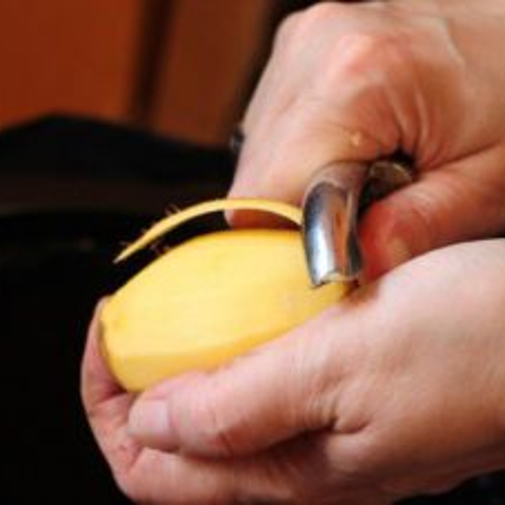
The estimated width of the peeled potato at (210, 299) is 48 millimetres.
